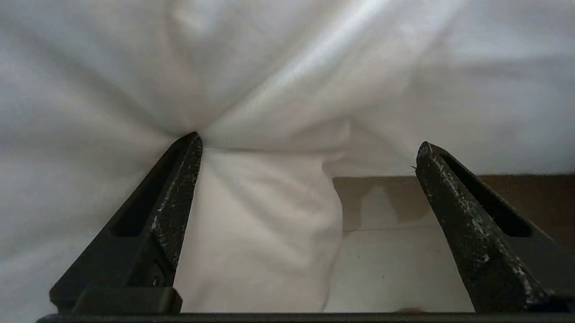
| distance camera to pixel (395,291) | 22.2 inches |
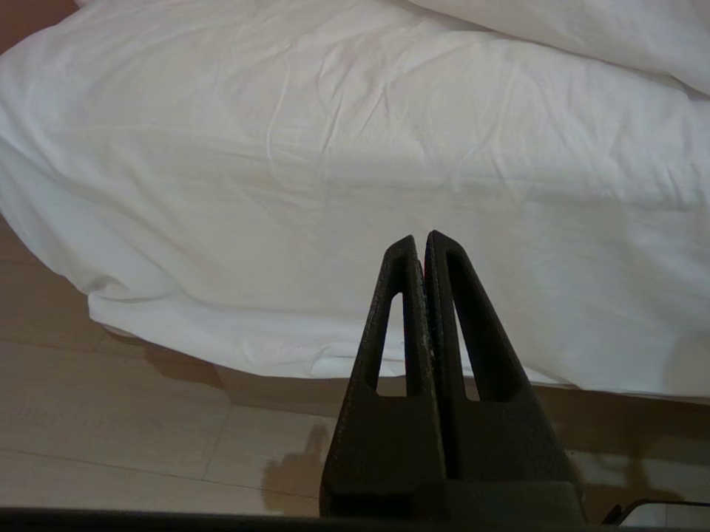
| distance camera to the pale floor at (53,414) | 34.4 inches |
